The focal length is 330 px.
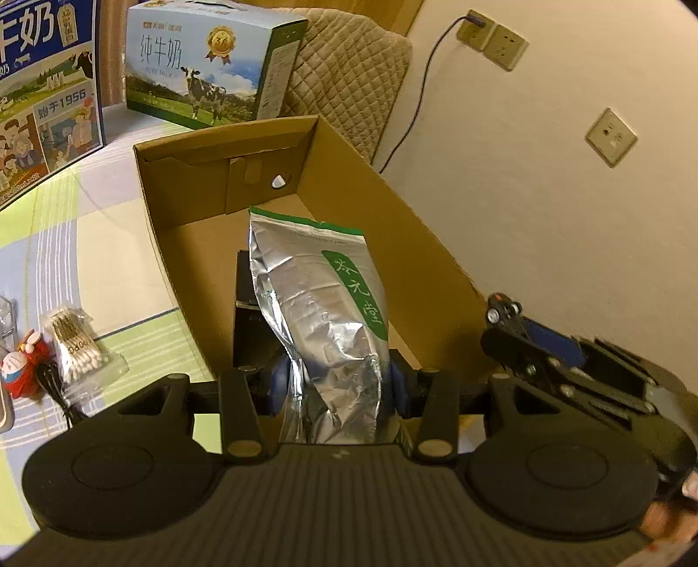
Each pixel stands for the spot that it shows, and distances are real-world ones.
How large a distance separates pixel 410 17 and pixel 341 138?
0.62 meters

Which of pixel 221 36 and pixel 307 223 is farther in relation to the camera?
pixel 221 36

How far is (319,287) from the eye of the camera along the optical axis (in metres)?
0.15

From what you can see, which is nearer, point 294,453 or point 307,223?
point 294,453

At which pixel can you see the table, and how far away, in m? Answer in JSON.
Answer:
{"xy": [114, 262], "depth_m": 0.309}

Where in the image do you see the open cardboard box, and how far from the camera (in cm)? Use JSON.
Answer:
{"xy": [436, 244], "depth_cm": 28.5}

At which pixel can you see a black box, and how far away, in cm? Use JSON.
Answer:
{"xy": [244, 305], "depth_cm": 19.9}

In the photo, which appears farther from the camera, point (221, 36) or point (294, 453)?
point (221, 36)

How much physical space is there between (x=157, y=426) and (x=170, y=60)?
0.53 metres

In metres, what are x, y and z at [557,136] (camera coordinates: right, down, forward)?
(0.448, -0.289, 0.520)

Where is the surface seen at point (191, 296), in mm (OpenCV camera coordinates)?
(-157, 21, 320)

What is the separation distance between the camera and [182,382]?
0.284 feet

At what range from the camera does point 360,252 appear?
0.597 ft

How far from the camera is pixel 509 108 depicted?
58.1cm

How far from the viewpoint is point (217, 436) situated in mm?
255

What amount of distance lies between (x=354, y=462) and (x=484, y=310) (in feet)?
0.79

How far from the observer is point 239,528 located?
0.126 ft

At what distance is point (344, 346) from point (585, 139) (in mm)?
667

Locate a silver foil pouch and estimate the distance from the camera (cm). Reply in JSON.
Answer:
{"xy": [323, 314], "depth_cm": 13.8}

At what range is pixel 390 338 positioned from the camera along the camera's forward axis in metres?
0.37

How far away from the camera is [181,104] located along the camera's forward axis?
0.43 metres
